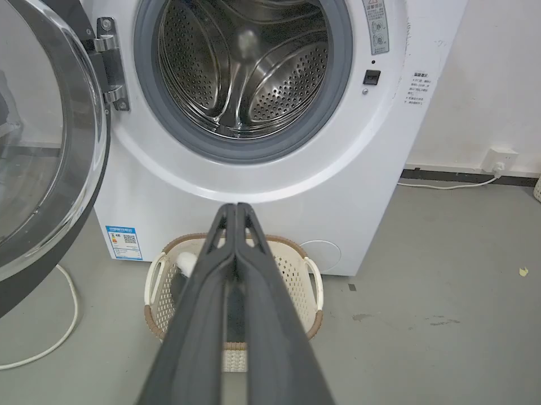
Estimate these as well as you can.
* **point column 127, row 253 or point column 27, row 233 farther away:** Point column 127, row 253.
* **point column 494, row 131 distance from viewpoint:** 1055 millimeters.
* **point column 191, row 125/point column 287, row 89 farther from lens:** Point column 287, row 89.
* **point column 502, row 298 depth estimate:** 724 millimeters.
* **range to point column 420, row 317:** 659 millimeters.
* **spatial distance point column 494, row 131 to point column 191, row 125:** 1125 millimeters.
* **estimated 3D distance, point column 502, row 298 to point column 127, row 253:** 935 millimeters.
